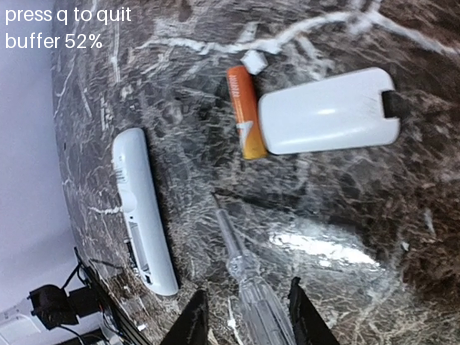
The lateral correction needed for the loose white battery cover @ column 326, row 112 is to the right.
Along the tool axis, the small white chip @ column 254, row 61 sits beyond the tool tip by 7 cm.
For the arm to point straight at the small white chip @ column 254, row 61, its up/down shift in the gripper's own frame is 7 cm up.
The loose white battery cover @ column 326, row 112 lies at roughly 11 cm from the camera.
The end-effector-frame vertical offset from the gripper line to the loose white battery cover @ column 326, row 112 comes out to 6 cm up.
